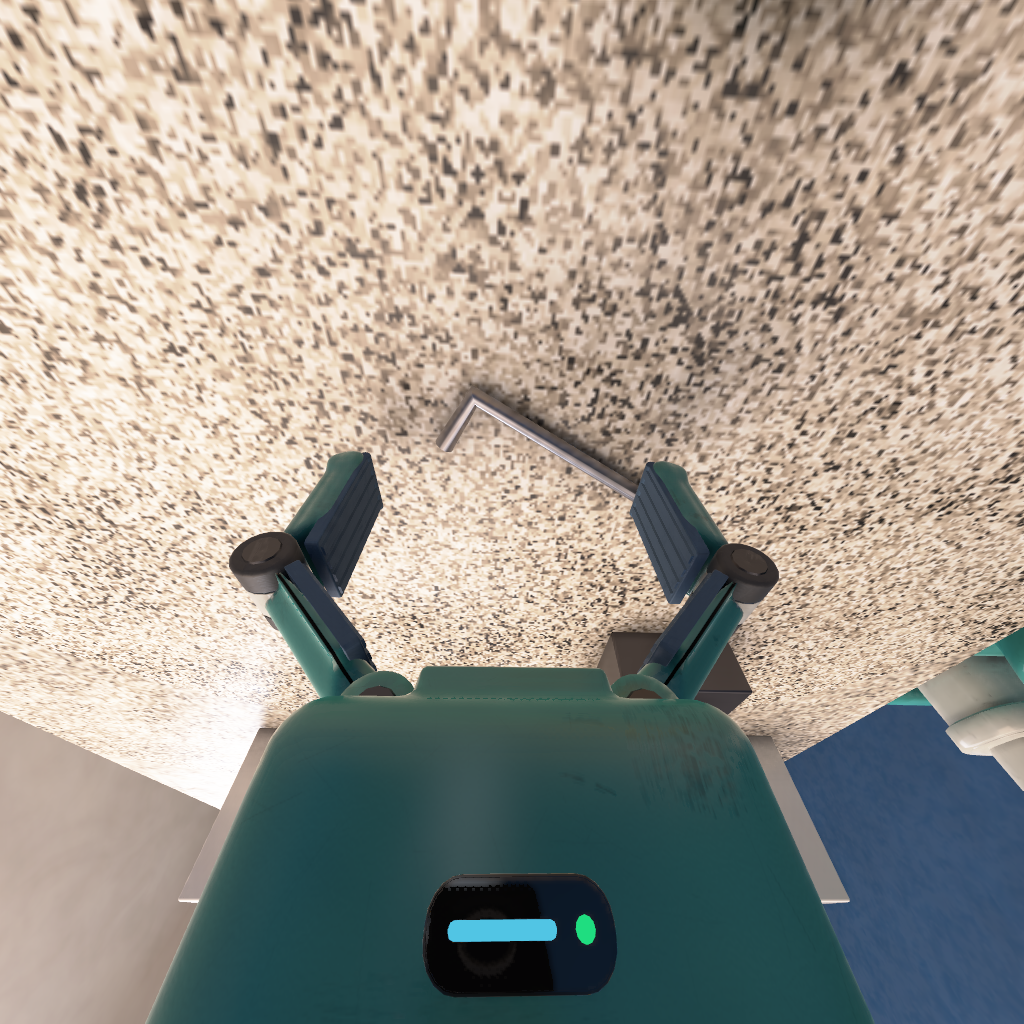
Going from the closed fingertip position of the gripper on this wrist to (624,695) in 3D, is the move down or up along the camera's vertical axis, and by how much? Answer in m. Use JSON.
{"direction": "down", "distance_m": 0.045}

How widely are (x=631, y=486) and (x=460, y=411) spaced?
80 mm

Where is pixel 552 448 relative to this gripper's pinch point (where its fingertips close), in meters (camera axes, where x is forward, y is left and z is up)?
(0.009, -0.017, 0.015)

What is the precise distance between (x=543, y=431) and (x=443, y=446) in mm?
40

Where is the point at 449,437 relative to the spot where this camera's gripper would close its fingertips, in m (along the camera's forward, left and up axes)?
(0.006, 0.023, 0.018)

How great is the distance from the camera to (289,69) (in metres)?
0.09

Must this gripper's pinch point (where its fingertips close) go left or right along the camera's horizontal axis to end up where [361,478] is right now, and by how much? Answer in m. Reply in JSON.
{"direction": "left", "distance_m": 0.048}

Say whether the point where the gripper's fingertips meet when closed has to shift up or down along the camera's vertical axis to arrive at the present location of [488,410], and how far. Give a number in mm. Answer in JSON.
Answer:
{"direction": "up", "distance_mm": 27}

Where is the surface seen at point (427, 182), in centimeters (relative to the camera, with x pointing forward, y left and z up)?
(9.9, 2.3, 9.0)

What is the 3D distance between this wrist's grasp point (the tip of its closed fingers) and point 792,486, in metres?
0.13

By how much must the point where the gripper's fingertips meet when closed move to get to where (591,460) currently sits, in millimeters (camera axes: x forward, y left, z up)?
(16, -34, 11)

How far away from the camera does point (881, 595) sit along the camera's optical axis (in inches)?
8.77

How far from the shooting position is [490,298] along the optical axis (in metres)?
0.12

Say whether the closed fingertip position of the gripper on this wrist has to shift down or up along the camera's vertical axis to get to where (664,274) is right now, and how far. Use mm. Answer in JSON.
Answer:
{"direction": "up", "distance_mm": 63}

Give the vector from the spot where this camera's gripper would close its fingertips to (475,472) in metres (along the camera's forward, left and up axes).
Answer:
(0.027, 0.015, 0.007)

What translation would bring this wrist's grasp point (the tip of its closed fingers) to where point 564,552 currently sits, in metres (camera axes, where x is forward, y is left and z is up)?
(0.061, -0.030, -0.033)

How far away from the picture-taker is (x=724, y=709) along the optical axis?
23.7 cm

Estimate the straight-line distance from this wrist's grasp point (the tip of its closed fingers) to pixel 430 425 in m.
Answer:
0.04

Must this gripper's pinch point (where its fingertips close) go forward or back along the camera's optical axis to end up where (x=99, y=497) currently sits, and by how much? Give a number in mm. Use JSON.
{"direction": "forward", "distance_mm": 36}
